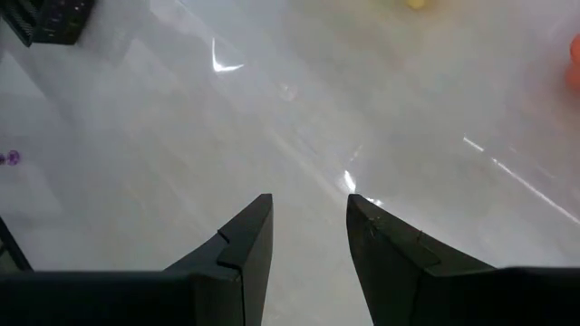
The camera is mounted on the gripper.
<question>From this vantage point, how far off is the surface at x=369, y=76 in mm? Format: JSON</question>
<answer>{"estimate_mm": 235}</answer>
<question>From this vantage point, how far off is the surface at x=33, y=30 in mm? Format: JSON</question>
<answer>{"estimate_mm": 337}</answer>
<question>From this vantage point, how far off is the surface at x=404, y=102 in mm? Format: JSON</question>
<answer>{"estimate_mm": 225}</answer>
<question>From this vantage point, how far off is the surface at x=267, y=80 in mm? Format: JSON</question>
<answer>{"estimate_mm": 272}</answer>
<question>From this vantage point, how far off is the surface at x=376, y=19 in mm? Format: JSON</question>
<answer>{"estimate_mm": 232}</answer>
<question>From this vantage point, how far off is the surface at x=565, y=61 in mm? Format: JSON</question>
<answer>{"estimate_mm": 187}</answer>
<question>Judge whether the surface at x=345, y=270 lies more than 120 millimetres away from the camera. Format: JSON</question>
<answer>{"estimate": true}</answer>
